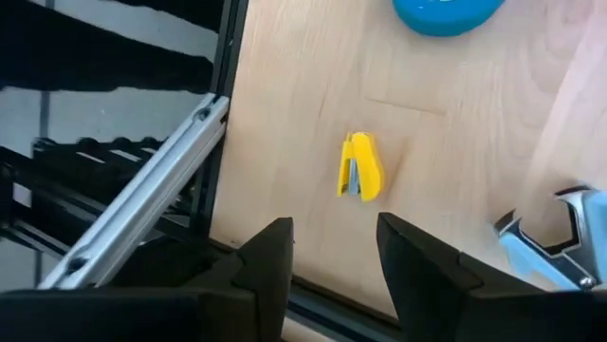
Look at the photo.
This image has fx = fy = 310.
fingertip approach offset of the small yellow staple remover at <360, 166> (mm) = 70
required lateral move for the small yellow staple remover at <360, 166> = right
